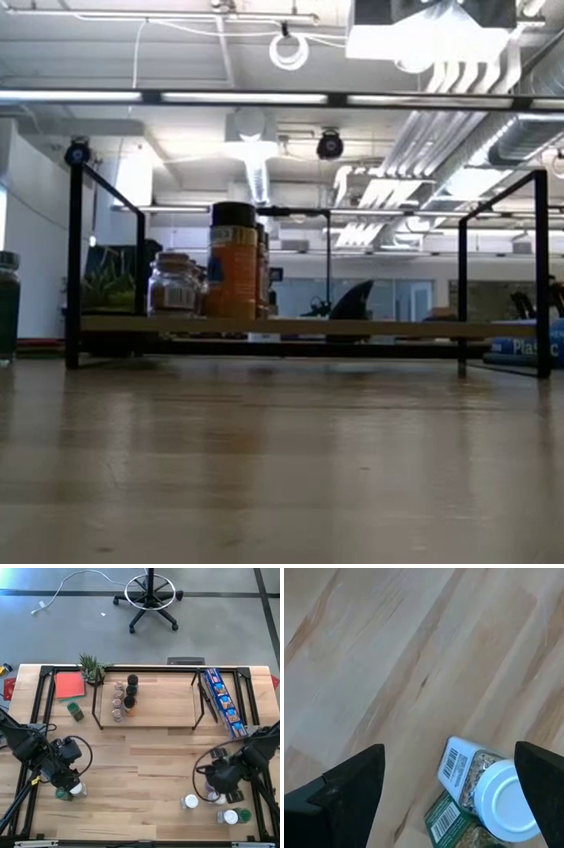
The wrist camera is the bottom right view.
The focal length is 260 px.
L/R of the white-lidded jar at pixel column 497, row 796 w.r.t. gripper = right
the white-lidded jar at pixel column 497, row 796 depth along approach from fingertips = 2.2 centimetres
